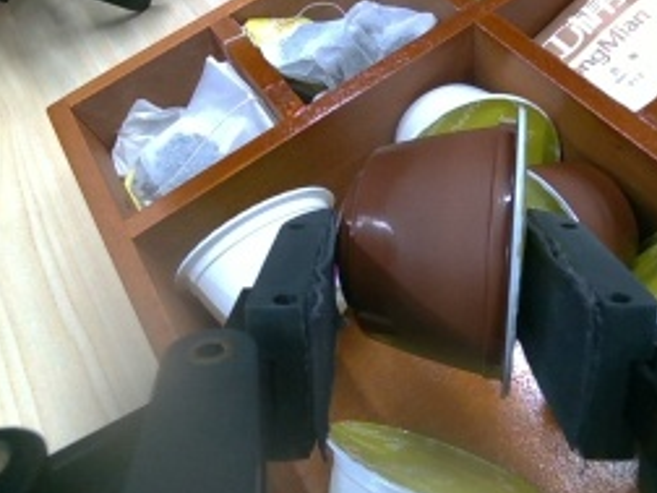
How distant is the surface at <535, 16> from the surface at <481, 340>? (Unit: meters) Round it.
roughly 0.13 m
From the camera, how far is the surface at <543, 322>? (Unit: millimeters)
I'd estimate 86 mm.
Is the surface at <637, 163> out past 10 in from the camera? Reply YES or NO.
NO
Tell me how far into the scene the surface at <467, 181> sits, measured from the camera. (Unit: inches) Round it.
Close to 4 in.
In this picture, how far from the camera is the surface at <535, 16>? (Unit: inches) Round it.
Maybe 7 in.
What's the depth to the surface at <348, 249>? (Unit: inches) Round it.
It's about 4 in away.
